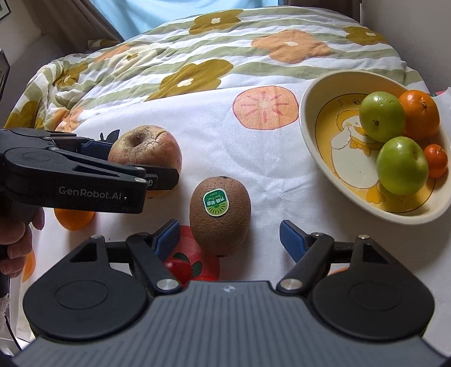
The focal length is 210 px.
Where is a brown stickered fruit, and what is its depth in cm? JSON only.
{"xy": [220, 235], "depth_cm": 14.7}
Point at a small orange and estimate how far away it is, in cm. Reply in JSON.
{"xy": [71, 219], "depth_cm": 18.1}
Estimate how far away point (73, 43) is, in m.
1.065
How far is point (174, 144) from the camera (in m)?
0.182
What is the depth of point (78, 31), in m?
1.008
